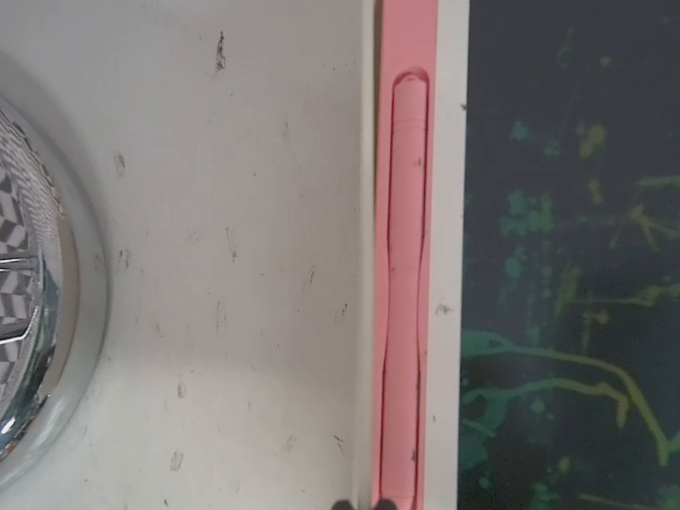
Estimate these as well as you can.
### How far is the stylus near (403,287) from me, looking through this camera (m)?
It's roughly 0.12 m from the lens.

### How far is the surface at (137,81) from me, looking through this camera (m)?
It's roughly 0.17 m from the lens.

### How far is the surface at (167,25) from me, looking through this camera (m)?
It's roughly 0.17 m from the lens.

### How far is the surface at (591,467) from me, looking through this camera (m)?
It's roughly 0.11 m from the lens.

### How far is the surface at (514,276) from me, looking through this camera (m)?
It's roughly 0.11 m from the lens.

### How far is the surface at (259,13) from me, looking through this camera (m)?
It's roughly 0.17 m from the lens.

